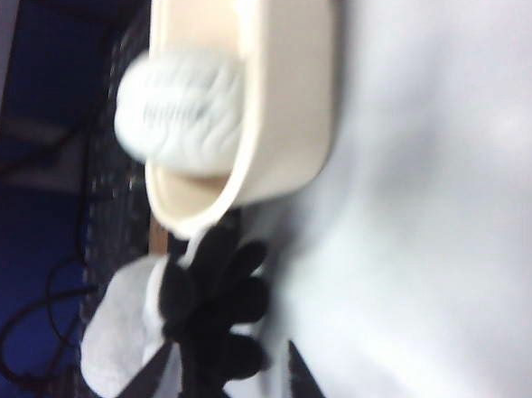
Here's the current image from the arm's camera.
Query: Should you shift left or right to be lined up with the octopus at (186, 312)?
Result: left
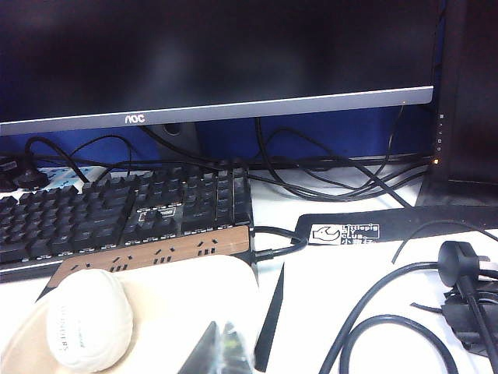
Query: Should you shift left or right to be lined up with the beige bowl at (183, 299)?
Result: left
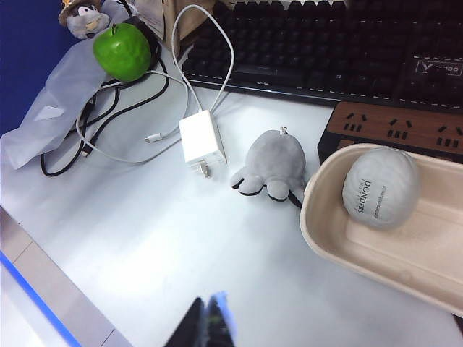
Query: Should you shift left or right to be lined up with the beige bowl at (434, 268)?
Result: right
